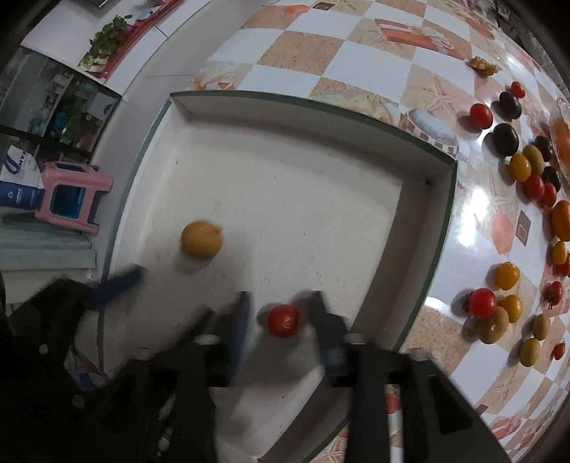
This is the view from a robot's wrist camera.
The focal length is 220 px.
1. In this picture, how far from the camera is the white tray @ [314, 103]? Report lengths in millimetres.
~108mm.
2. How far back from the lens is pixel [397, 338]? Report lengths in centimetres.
~9.6cm.
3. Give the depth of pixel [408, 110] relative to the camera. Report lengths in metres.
~0.123m.
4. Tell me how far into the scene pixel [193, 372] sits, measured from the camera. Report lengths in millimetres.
~64mm.
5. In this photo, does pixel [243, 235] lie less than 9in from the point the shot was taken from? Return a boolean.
True
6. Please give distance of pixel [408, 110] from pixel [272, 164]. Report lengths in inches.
~4.5in.
